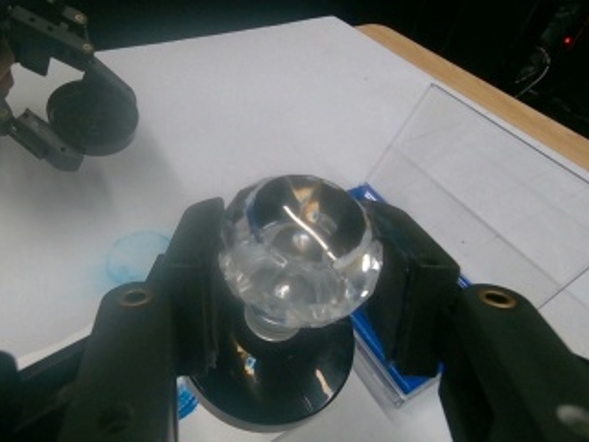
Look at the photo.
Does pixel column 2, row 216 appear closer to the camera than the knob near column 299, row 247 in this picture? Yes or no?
no
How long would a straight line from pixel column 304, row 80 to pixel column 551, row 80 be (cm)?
175.8 centimeters
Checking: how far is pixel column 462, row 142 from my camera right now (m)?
0.268 meters
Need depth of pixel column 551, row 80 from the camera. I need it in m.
1.774 meters
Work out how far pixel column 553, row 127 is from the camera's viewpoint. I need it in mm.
482 millimeters
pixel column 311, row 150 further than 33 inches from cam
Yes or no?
no
